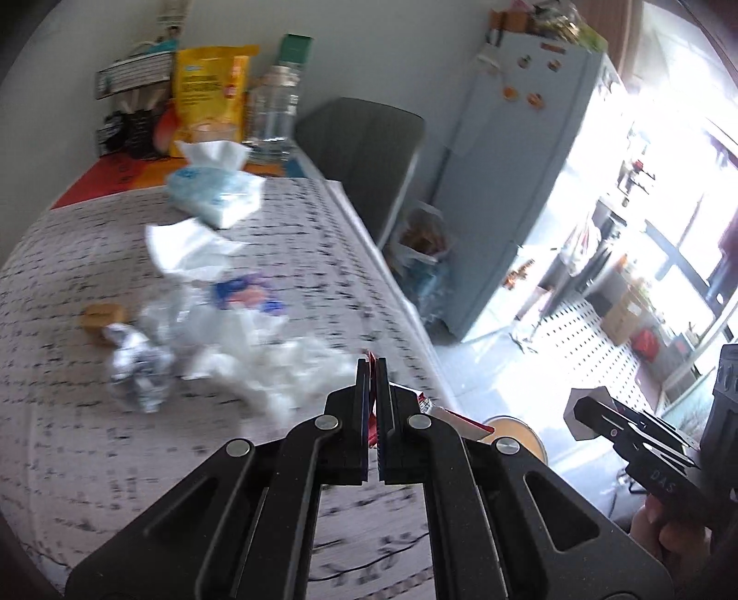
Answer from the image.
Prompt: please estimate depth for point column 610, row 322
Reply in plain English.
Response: The depth of point column 610, row 322 is 179.3 centimeters.

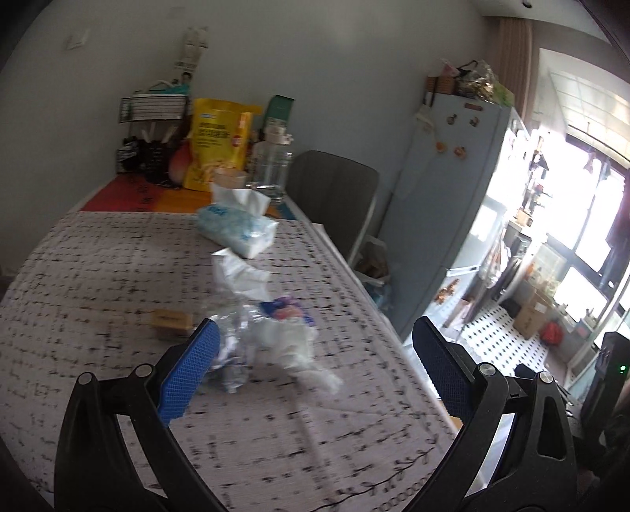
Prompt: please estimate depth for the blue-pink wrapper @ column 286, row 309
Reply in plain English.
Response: The depth of the blue-pink wrapper @ column 286, row 309 is 31.5 centimeters.

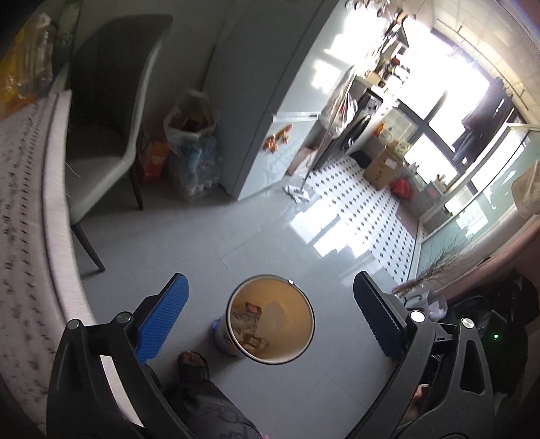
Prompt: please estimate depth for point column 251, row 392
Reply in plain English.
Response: The depth of point column 251, row 392 is 61.5 centimeters.

